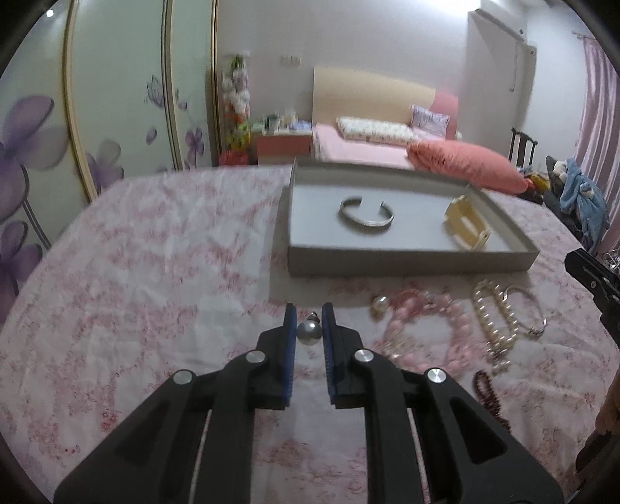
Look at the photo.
<question>Check which of the spot at <198, 66> and the spot at <486, 128> is farther from the camera.</question>
<answer>The spot at <486, 128></answer>
<question>The pink pillow near <465, 169> is how far from the camera?</question>
<answer>100.6cm</answer>
<question>Quick one: depth of the grey pearl earring near <309, 332>?</question>
<answer>11.7cm</answer>
<question>Any grey tray in view?</question>
<answer>Yes</answer>
<question>From where this photo was taken, how far away is the spot at <243, 53>?</question>
<answer>139.9cm</answer>
